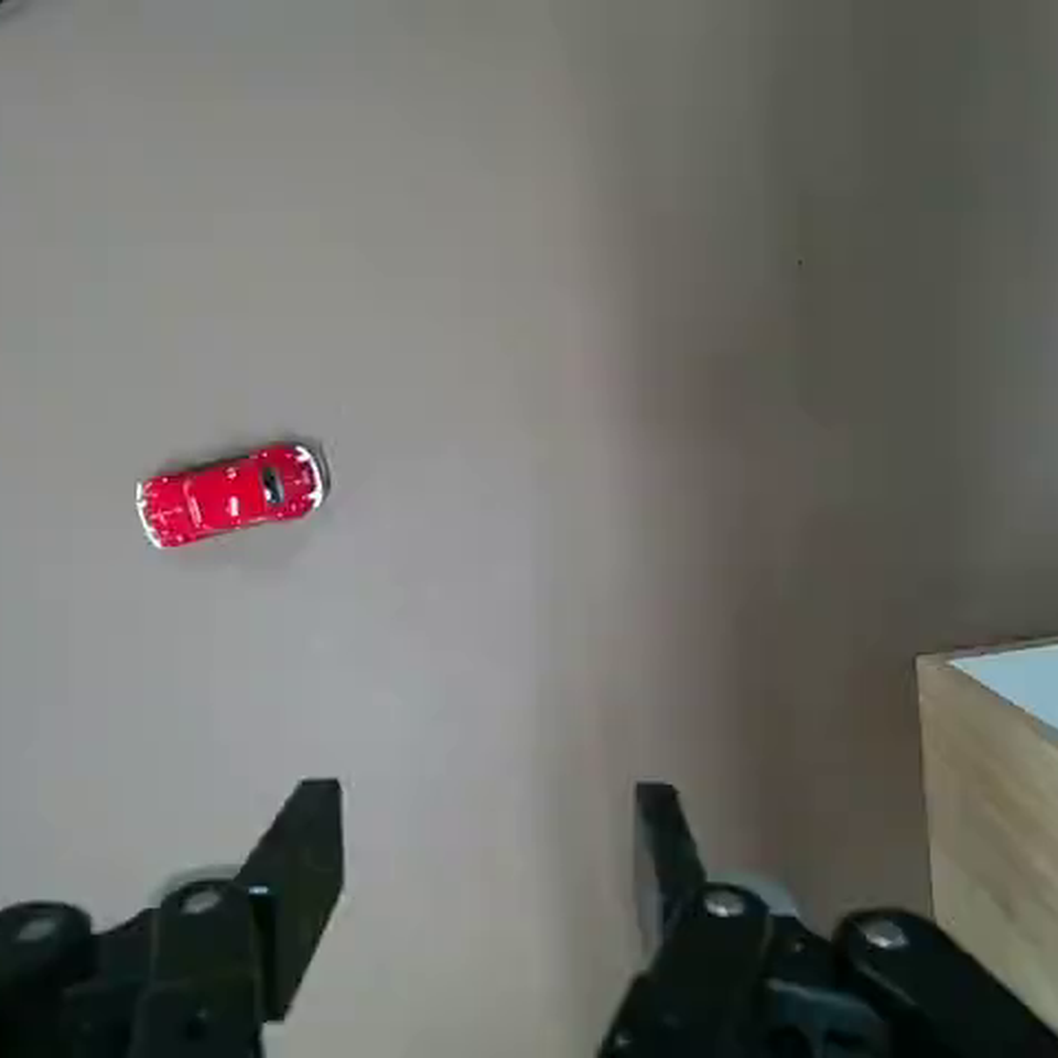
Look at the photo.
The real width of the red toy car is roughly 40 mm.
The span of the red toy car along its longest direction is 113 mm.
The distance from the camera to the red toy car is 522 mm.
